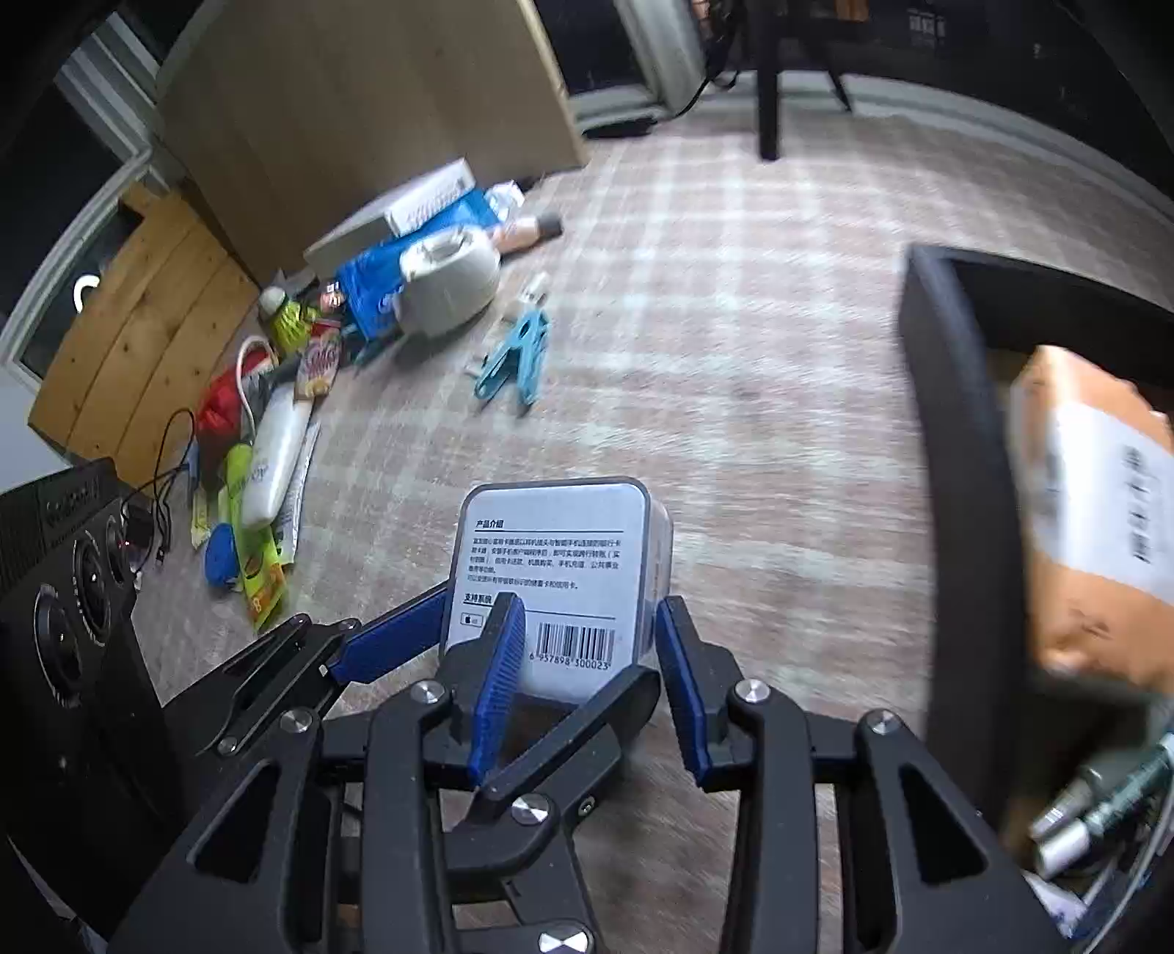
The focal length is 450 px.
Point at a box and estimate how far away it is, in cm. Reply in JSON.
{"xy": [558, 558], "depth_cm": 12.8}
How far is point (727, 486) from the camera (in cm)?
16.0
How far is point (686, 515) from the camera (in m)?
0.161
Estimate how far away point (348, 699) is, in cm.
17.8
